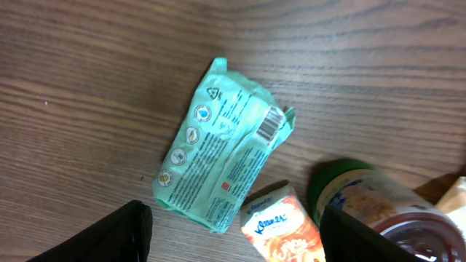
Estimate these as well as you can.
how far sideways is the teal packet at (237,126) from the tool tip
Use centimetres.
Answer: 0.3 cm right
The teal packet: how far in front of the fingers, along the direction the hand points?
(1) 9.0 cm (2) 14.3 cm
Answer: (1)
